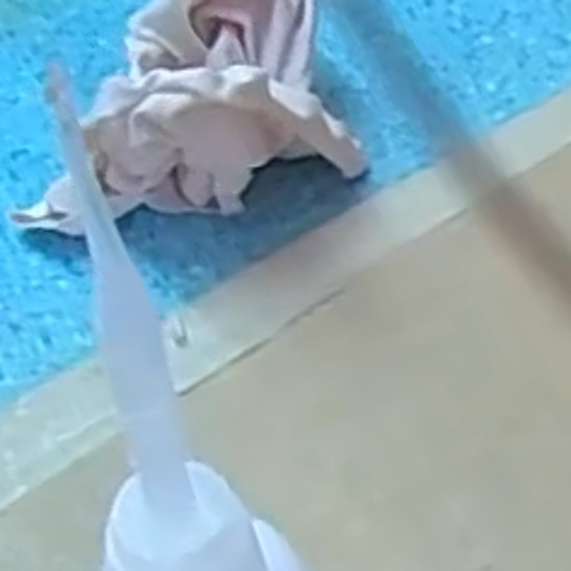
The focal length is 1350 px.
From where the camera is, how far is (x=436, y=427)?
0.220m

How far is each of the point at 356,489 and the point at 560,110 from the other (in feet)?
0.329

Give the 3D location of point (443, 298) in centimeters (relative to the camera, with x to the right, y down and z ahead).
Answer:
(2.8, 0.2, 24.0)

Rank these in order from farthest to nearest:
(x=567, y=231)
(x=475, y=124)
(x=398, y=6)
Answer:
(x=398, y=6), (x=475, y=124), (x=567, y=231)

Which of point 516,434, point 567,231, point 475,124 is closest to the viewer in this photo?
point 516,434

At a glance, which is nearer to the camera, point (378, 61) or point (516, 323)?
point (516, 323)

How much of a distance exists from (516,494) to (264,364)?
49mm

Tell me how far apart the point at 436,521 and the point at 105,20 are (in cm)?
15.1

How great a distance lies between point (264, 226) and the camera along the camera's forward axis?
0.258 meters

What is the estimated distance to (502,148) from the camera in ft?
0.873

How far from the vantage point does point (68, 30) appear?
0.995 feet

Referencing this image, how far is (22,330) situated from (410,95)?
0.094m

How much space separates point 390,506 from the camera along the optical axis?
0.211 m

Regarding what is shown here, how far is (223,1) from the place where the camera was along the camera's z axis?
0.845 feet

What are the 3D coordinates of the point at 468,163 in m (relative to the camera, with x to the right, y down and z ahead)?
(0.036, -0.024, 0.264)

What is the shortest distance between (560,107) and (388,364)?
0.250 ft

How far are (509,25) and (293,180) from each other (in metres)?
0.066

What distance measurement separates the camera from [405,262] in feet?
0.807

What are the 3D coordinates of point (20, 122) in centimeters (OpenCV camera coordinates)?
(-5.6, -3.4, 28.4)

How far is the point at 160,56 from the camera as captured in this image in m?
0.264

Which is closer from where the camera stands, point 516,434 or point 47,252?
point 516,434

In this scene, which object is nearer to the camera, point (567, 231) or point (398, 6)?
point (567, 231)

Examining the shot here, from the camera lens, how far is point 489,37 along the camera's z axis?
0.291 meters
